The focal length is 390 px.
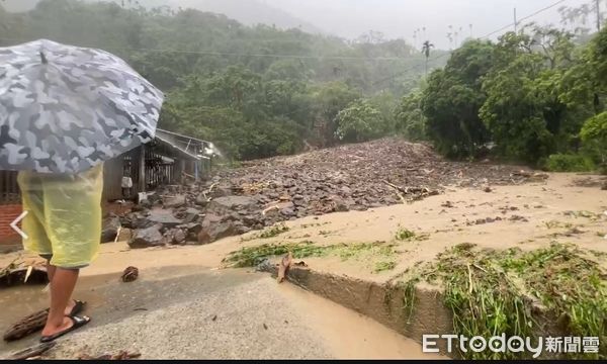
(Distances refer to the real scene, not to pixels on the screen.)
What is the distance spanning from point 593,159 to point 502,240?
54.8 ft

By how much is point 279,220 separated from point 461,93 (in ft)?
54.5

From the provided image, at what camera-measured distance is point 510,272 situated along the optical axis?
247 centimetres

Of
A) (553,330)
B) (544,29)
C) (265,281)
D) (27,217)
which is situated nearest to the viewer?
(553,330)

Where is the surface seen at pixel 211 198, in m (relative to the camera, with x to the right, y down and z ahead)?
(-2.66, 0.48, 11.19)

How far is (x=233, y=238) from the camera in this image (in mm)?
6930

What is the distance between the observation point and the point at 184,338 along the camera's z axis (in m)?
2.44

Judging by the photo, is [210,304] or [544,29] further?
[544,29]

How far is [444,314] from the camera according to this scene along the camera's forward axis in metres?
2.27

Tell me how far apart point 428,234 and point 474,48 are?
20.5 metres

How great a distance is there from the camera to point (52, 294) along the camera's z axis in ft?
8.22

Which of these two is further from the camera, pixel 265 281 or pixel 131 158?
pixel 131 158

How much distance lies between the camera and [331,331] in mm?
2498

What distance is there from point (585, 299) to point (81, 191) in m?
2.96

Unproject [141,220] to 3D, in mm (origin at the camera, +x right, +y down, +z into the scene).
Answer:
(-3575, 857, 8492)

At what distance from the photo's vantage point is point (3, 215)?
338 inches

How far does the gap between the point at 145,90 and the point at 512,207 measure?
739 cm

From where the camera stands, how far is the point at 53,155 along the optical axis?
87.0 inches

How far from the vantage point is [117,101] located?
2.45m

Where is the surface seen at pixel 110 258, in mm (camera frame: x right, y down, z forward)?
(-2974, 1179, 5953)

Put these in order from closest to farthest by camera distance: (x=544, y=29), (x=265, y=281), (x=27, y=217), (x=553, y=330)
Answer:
(x=553, y=330)
(x=27, y=217)
(x=265, y=281)
(x=544, y=29)

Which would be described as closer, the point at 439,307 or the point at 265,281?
the point at 439,307

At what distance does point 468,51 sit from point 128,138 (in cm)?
2319
